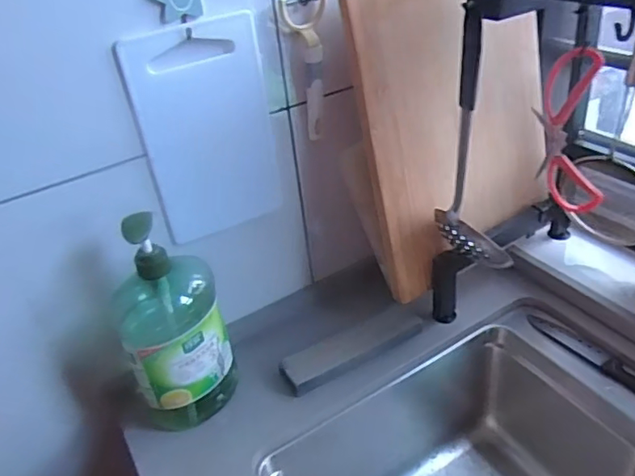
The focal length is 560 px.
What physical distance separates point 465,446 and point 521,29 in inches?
23.85

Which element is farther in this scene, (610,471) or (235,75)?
(610,471)

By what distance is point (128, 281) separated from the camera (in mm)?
635

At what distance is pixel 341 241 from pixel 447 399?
290 millimetres

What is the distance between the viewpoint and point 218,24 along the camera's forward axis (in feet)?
1.917

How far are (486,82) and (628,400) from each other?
429mm

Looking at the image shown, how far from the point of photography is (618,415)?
68.6 centimetres

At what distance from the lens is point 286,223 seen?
2.569 feet

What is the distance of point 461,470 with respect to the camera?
2.752 ft

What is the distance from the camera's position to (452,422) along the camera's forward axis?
2.849 feet

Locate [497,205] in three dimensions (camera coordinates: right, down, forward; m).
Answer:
(0.257, -0.047, 0.811)

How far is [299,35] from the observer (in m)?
0.642

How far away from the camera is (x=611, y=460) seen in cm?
78.9

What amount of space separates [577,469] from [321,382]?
39.5 cm

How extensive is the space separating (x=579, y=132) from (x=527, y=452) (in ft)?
1.529

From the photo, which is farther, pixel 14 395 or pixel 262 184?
pixel 14 395

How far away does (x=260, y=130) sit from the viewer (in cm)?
68.8

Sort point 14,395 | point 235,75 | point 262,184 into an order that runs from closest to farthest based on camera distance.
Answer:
point 235,75 < point 262,184 < point 14,395

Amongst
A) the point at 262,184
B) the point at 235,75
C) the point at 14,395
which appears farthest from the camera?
the point at 14,395

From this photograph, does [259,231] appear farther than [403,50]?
Yes

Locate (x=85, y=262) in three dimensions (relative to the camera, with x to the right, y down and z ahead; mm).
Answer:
(-269, 28, 650)

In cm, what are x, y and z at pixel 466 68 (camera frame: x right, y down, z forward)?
(15.2, -17.4, 57.5)

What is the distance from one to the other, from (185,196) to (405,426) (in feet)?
1.550
